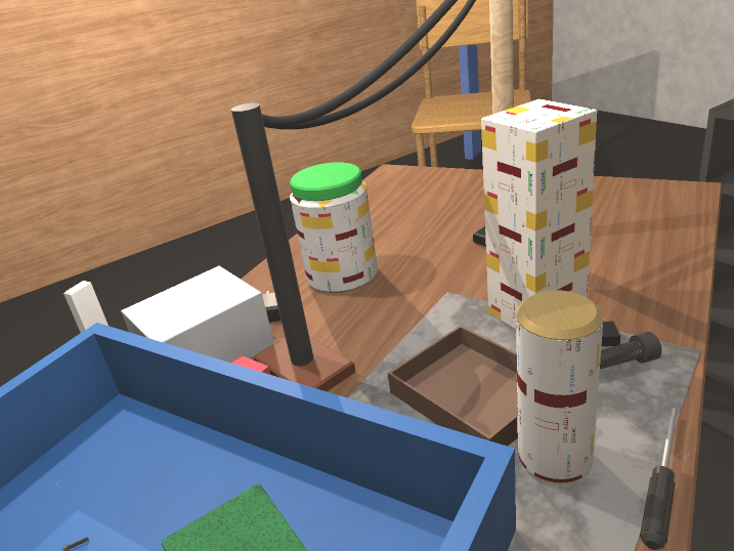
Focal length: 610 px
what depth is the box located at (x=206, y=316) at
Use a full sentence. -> The range from the camera to the box located at (x=206, y=316) is 572 millimetres.
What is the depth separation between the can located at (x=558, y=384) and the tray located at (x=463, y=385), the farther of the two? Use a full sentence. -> Subtracting the depth of the can located at (x=558, y=384) from that of the tray located at (x=463, y=385) gives 146 millimetres.
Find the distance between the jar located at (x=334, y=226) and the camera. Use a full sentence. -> By my estimate, the jar located at (x=334, y=226) is 656 millimetres from the camera.
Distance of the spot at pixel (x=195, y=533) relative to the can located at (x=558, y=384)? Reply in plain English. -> Straight-line distance, the can located at (x=558, y=384) to the spot at pixel (x=195, y=533): 252 millimetres.
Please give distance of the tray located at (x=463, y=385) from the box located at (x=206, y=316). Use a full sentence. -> The actual distance between the tray located at (x=463, y=385) and the box located at (x=206, y=316) is close to 246 millimetres.
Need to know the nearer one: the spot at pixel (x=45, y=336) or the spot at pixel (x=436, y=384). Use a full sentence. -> Of the spot at pixel (x=45, y=336) and the spot at pixel (x=436, y=384), the lower depth value goes to the spot at pixel (x=436, y=384).
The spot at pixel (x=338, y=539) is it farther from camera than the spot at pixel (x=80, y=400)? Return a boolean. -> False
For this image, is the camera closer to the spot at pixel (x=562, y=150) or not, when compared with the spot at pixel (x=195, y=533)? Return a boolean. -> False
